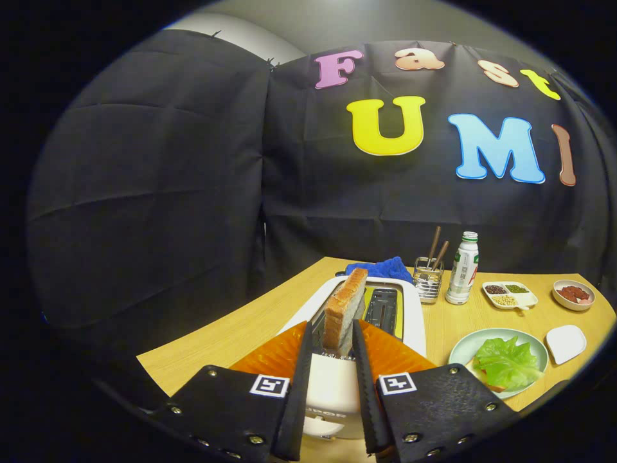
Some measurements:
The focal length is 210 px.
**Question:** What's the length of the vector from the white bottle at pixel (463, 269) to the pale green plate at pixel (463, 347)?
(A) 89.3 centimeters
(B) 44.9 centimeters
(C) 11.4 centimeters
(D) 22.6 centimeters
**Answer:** D

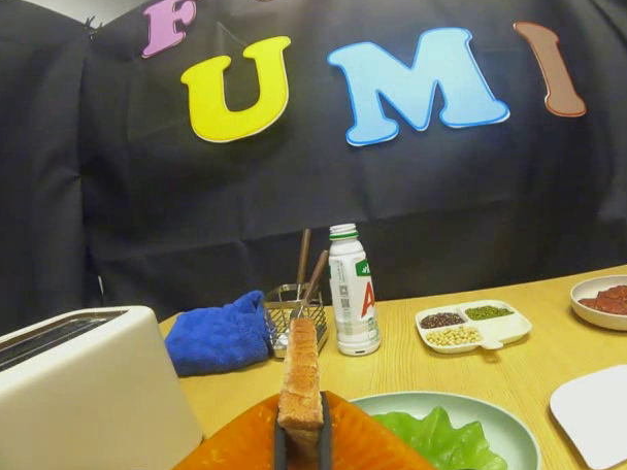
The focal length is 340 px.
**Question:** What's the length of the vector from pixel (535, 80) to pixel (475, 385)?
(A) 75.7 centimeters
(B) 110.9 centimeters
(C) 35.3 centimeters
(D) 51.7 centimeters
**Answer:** A

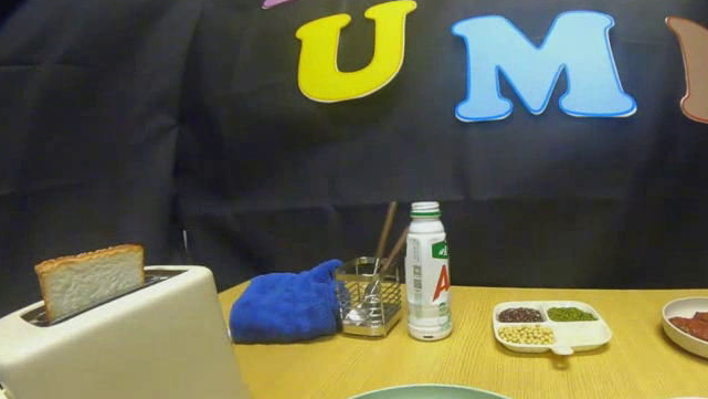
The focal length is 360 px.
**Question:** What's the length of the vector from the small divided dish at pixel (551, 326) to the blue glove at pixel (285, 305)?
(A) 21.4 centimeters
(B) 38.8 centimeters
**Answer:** B

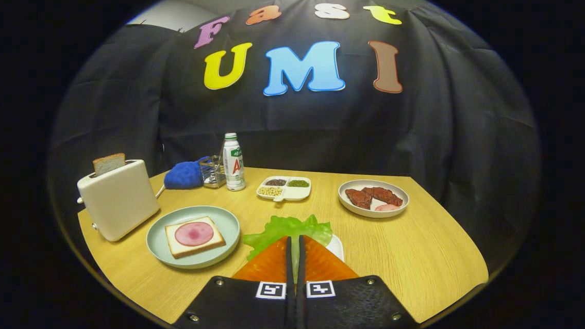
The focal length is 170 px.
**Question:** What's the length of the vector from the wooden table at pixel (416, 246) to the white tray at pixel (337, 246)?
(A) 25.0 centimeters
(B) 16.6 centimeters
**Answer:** B

